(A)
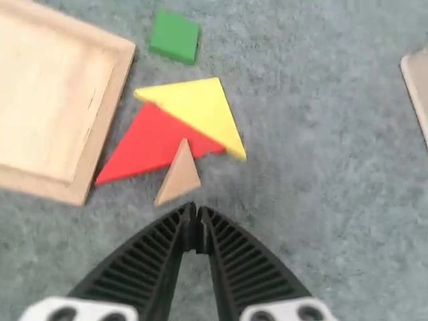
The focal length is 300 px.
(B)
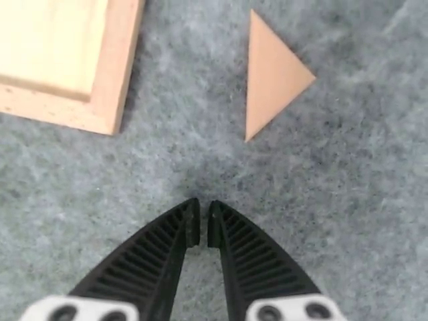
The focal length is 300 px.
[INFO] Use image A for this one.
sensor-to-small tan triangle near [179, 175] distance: 20.8 centimeters.
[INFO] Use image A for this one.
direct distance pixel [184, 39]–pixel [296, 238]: 18.2 centimeters.
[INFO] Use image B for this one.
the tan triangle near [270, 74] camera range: 11.2 centimeters.
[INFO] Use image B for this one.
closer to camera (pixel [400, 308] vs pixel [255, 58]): Pixel [255, 58].
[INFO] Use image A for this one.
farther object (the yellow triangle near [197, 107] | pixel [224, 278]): The yellow triangle near [197, 107].
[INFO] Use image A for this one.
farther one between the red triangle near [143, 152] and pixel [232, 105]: Pixel [232, 105].
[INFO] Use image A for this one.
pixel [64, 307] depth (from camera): 7.1 centimeters.
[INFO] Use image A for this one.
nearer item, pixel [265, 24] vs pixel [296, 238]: Pixel [296, 238].
